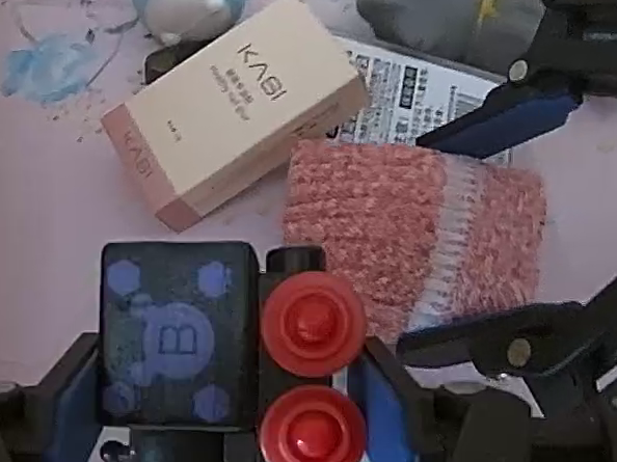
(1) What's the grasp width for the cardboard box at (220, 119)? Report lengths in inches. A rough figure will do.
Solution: The cardboard box at (220, 119): about 2 inches.
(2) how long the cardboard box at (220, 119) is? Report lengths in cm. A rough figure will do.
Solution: My estimate is 8 centimetres.
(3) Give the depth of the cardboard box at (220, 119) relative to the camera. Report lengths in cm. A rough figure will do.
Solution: Its depth is about 24 centimetres.
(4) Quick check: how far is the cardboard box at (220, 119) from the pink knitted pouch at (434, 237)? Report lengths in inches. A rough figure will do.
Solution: Best guess: 3 inches.
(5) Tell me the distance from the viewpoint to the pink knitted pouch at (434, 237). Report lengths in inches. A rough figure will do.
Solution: Somewhere near 9 inches.
